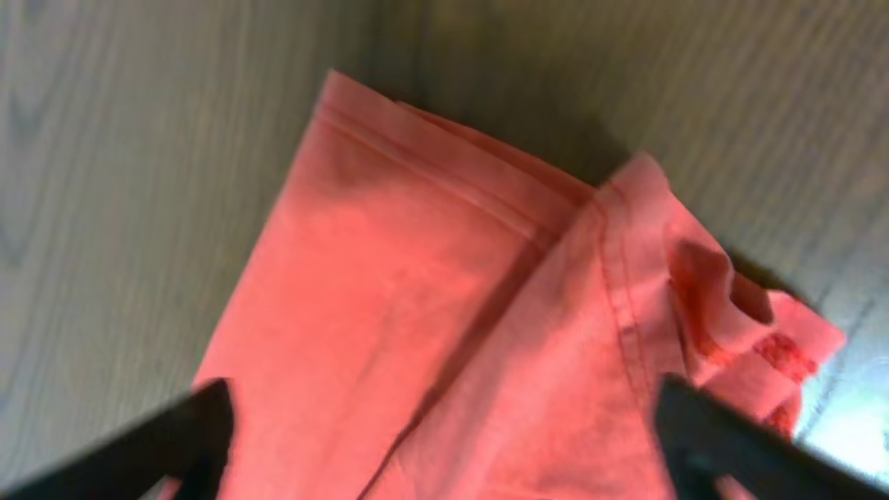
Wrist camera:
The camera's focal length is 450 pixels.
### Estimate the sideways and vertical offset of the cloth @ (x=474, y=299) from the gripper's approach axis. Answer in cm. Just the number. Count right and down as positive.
[1.3, 2.0]

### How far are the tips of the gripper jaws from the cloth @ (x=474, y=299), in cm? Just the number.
8.4

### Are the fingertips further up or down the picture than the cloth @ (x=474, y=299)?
down

